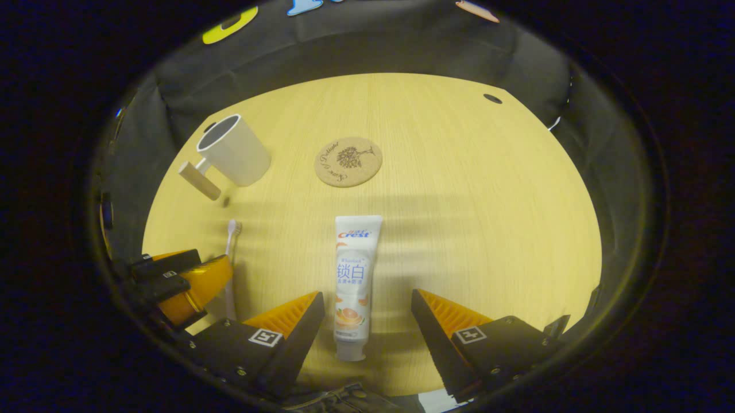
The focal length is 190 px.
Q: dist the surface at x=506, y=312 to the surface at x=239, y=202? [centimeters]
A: Roughly 37.2 centimetres in a straight line.
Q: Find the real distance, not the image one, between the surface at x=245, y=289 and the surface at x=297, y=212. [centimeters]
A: It comes to 12.8 centimetres.
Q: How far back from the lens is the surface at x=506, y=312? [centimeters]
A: About 13.2 centimetres.
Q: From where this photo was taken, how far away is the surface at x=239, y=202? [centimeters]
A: That's 21.2 centimetres.
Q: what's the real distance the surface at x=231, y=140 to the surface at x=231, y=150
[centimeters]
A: About 1.5 centimetres apart.
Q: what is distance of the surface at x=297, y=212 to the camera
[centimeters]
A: It's roughly 19.9 centimetres from the lens.
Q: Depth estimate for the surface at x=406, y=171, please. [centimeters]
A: Roughly 21.0 centimetres from the viewpoint.
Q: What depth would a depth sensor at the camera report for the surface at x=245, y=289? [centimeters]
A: Looks like 16.5 centimetres.
